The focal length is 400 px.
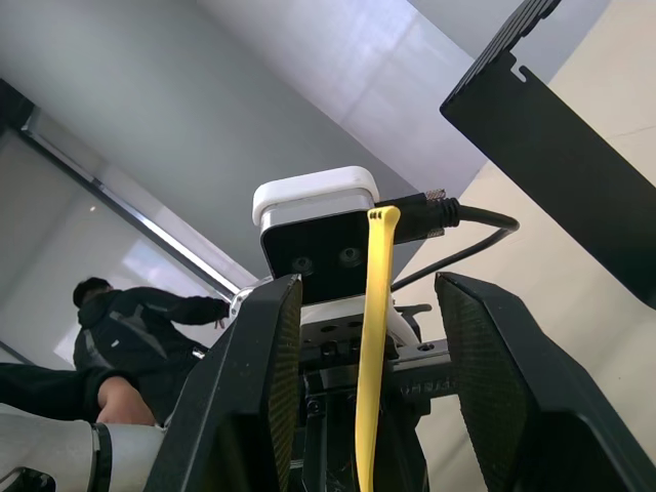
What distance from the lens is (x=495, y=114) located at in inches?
7.53

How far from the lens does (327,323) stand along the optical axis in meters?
0.161

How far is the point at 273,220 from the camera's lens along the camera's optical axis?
13.9cm

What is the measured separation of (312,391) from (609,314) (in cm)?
22.4

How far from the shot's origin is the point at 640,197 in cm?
20.7

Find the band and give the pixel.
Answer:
[372, 338]

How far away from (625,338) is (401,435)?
186 mm

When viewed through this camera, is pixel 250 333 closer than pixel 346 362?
Yes

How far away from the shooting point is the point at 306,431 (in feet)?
0.455

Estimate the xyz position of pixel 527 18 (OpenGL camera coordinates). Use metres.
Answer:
(0.077, 0.088, -0.155)

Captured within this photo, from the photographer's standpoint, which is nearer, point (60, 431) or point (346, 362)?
point (346, 362)

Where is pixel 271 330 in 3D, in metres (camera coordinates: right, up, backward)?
(-0.010, -0.014, -0.068)

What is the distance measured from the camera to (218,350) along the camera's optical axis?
0.067 metres

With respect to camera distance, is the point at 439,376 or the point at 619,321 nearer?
the point at 439,376

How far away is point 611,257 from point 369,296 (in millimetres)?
175

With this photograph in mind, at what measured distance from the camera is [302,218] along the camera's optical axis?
0.449 feet

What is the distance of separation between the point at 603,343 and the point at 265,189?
0.234m

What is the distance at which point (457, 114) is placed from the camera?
0.190 metres
